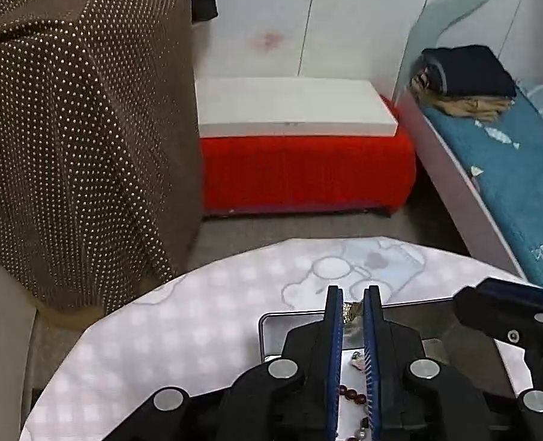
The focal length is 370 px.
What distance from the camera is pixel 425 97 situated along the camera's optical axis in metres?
1.085

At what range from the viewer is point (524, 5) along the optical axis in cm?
98.2

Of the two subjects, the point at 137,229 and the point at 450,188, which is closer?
the point at 137,229

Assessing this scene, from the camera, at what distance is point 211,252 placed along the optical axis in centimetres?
118.1

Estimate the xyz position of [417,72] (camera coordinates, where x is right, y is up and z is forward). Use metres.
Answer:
(0.487, 0.514, 1.122)

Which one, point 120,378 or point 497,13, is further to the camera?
point 497,13

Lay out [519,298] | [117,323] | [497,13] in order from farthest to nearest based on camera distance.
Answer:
[497,13], [117,323], [519,298]

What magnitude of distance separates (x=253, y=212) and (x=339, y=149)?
0.353m

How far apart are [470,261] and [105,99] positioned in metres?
0.483

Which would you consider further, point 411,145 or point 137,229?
point 411,145

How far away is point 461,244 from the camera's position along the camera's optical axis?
120.6 centimetres

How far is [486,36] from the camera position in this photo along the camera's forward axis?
1.100 metres

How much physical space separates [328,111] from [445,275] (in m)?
0.862

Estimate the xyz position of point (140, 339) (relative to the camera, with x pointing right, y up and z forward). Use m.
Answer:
(-0.104, -0.090, 0.261)

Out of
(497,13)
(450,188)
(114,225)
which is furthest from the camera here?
(497,13)

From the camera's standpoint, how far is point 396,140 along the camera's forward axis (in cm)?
107.3

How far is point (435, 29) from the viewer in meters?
1.077

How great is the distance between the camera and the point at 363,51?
3.852ft

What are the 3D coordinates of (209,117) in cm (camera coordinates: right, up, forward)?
(-18.8, 29.3, 103.3)

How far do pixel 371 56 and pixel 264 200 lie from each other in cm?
63.6

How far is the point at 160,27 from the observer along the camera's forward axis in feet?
1.962

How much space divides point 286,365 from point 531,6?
5.187 feet

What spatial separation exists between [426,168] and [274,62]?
2.073 ft
